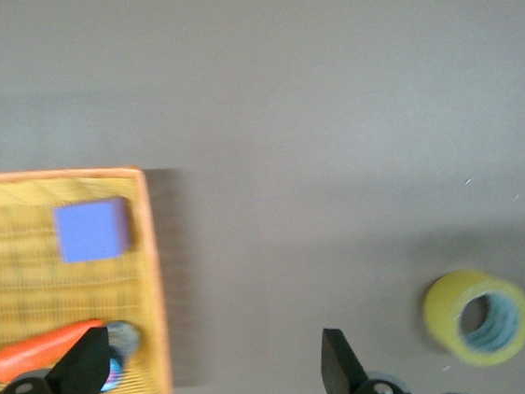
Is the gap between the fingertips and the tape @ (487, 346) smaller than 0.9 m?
yep

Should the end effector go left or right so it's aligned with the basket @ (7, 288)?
left

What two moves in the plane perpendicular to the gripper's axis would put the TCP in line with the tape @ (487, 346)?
0.322 m right; 0.130 m down

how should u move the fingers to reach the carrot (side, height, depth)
0.236 m left; 0.130 m down; 0.254 m forward

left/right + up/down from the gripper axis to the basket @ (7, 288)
0.280 m left; 0.058 m down

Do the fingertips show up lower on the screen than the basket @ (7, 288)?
yep

